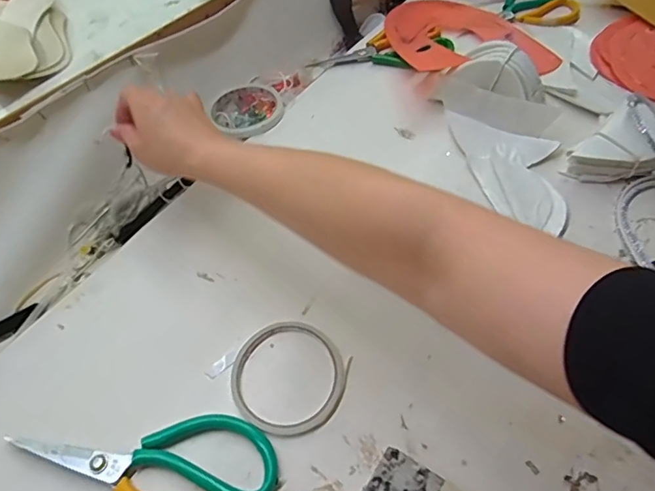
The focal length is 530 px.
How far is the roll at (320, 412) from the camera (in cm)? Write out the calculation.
Edge pixels: (229, 379), (346, 379)
True size ≈ 9.1 cm
Size in the image = 346 − 229 = 117 px
Distance = focal length × true size ÷ size in the image = 530 × 9.1 ÷ 117 = 41.2 cm
